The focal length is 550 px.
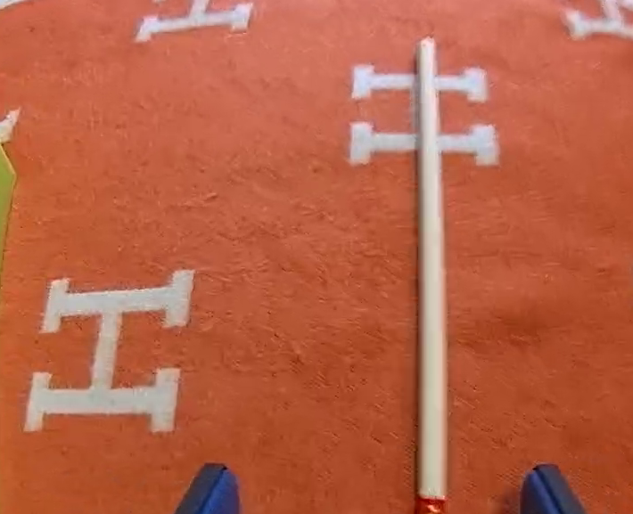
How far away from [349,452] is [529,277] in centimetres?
6.8

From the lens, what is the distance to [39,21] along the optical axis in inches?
8.63

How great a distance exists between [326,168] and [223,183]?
31 mm

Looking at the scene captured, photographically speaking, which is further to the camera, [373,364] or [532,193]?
[532,193]

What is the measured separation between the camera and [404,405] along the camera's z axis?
12.9 cm

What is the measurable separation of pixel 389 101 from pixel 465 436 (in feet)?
0.356

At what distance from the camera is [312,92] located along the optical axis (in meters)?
0.179

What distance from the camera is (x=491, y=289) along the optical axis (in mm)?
142

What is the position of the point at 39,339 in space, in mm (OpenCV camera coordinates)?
(-81, 21, 144)

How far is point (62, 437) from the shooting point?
130 millimetres

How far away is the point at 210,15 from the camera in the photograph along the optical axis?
20.5cm

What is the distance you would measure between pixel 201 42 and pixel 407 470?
167 millimetres

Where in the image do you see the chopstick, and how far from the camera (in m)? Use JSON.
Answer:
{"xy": [430, 304], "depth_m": 0.138}

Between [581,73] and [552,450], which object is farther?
[581,73]

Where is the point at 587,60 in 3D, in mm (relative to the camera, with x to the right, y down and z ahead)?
(101, -80, 185)

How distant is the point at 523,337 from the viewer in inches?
5.33

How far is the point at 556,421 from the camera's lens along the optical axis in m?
0.124

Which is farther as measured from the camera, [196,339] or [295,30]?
[295,30]
